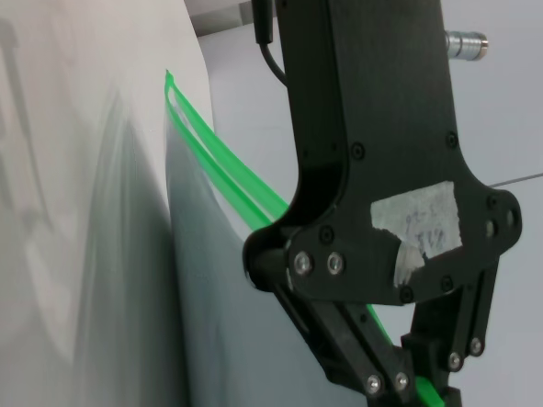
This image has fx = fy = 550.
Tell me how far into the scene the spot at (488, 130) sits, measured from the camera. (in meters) ~0.578 meters
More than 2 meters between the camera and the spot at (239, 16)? No
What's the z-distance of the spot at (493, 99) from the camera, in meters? ~0.596 meters
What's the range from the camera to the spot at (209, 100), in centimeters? ~70.5 centimeters
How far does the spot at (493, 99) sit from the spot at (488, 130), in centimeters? ~4.1 centimeters
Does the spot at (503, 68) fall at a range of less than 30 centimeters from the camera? No
